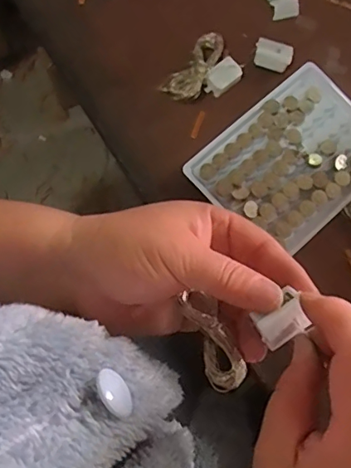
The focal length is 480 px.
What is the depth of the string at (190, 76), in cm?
35.6
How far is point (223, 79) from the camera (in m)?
0.35
